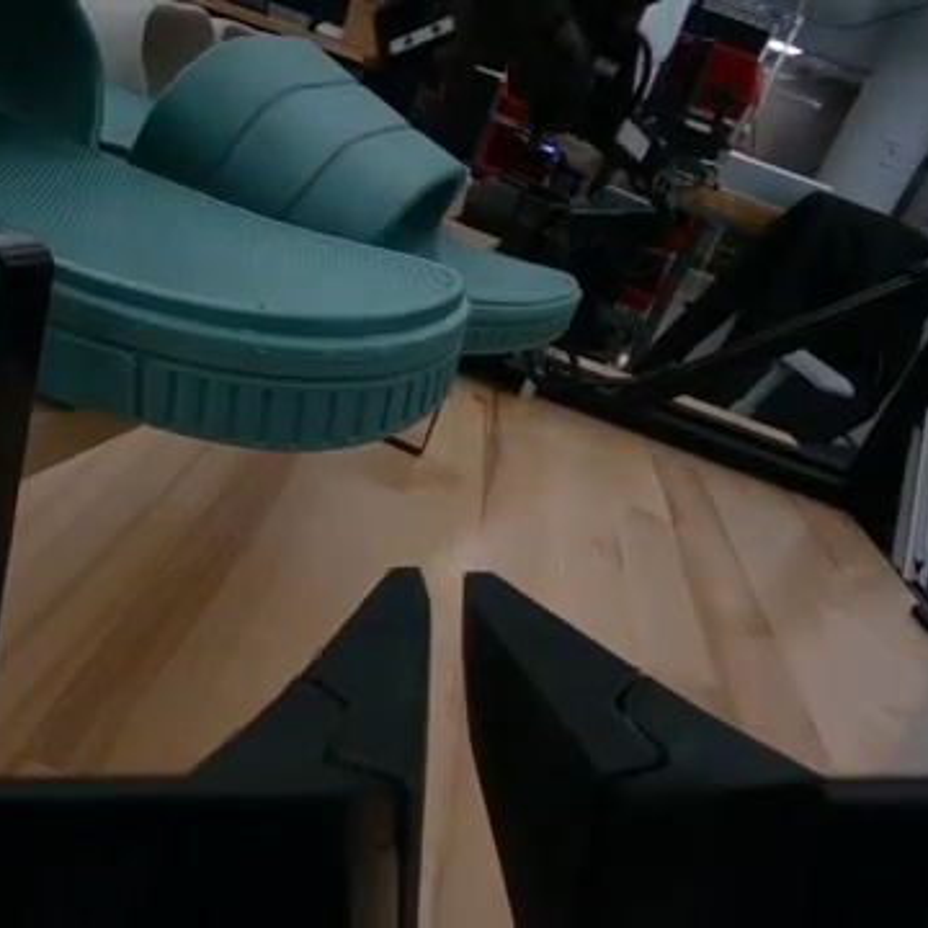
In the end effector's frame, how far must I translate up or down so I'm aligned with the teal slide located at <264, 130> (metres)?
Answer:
Move 0.066 m up.
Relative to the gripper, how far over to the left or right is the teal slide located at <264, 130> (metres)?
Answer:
Close to 0.042 m left.
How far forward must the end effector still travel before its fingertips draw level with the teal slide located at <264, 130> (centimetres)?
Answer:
Something like 17.2 cm.
